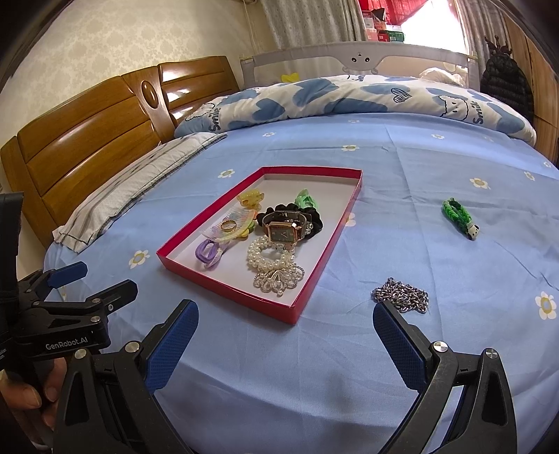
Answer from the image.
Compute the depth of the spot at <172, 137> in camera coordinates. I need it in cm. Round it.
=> about 101 cm
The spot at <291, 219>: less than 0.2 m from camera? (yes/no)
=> no
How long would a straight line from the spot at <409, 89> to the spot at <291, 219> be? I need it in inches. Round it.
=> about 36 in
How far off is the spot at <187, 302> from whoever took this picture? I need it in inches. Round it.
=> about 4 in
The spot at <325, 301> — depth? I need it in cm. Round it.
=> about 19 cm
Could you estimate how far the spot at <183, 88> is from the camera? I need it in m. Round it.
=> about 1.02 m
